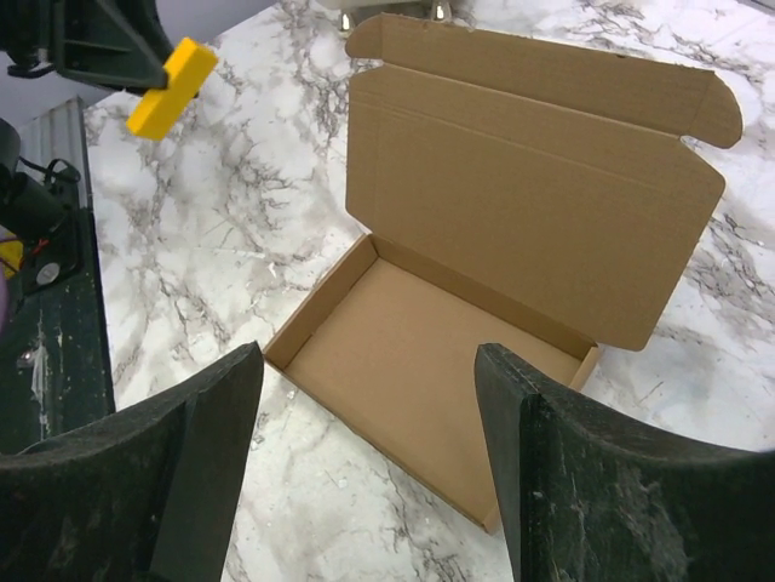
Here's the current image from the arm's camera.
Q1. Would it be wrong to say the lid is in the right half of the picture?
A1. No

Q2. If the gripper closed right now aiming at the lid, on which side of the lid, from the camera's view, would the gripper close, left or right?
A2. Left

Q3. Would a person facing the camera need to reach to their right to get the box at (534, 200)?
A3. No

